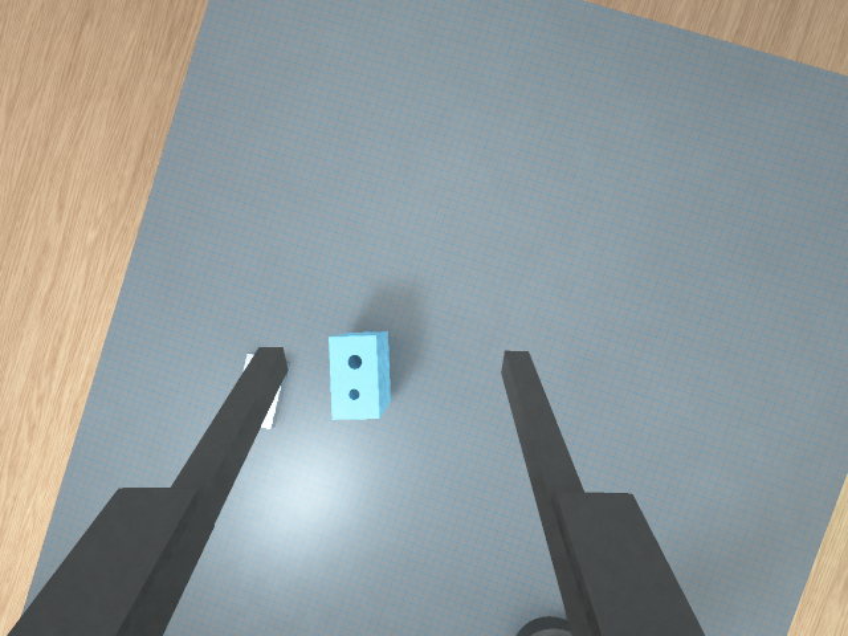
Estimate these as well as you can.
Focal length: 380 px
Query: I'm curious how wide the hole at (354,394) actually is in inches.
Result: 0.4 inches
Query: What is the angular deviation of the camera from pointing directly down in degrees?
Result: 3 degrees
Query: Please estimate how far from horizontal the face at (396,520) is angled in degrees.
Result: 0 degrees
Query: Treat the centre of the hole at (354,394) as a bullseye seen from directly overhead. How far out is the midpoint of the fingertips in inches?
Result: 3.6 inches
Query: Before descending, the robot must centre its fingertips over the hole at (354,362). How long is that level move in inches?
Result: 2.9 inches
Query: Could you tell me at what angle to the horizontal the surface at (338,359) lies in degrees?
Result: 0 degrees
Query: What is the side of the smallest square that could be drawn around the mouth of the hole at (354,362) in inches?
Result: 0.6 inches
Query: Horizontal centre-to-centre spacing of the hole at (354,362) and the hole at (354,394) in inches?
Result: 1.2 inches
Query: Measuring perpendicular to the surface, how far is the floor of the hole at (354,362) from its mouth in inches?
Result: 1.1 inches
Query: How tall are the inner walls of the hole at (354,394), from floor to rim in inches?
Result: 0.5 inches
